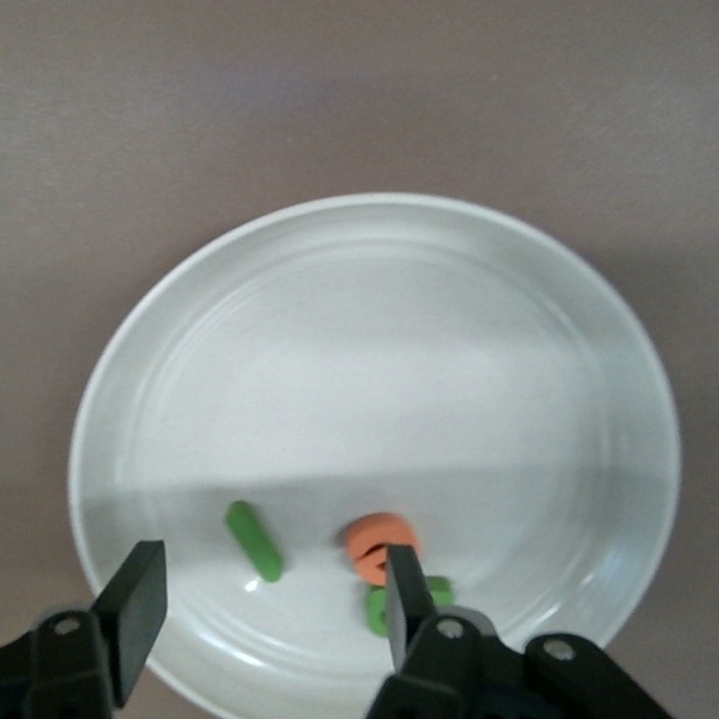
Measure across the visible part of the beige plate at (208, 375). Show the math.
Actual size: about 19.5 cm
Edges: (74, 537), (661, 362)
Size in the image = sqrt((661 - 74)^2 + (537 - 362)^2) = 613 px
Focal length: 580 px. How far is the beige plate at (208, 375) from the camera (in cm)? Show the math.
Distance = focal length * actual size / size in the image = 580 * 19.5 / 613 = 18.5 cm
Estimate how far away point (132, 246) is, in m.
0.194
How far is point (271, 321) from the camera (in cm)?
19.5
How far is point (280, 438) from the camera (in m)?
0.206
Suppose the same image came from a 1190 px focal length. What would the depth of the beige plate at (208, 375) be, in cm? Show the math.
Distance = focal length * actual size / size in the image = 1190 * 19.5 / 613 = 37.9 cm
